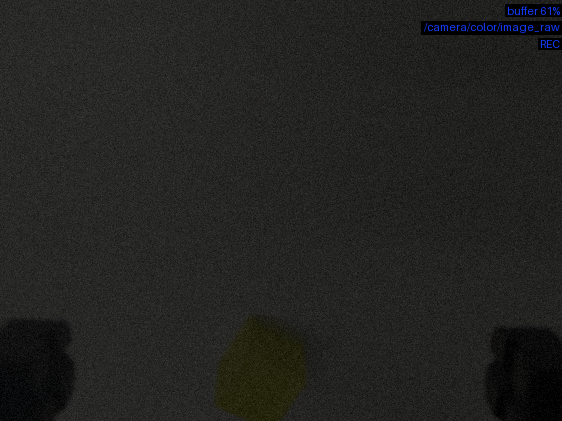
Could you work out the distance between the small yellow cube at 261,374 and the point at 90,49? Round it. About 27 cm apart.
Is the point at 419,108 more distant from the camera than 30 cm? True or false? True
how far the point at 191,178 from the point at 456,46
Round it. Around 22 cm.
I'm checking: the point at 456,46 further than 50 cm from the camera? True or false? False
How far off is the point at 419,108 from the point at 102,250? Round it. The distance is about 28 cm.
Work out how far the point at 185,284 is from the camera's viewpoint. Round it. It's 45 cm away.
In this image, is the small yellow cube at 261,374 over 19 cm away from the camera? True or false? True
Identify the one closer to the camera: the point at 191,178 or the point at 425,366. The closer one is the point at 191,178.
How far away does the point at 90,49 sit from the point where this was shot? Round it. Estimated at 38 cm.
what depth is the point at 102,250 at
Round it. It's 43 cm away.
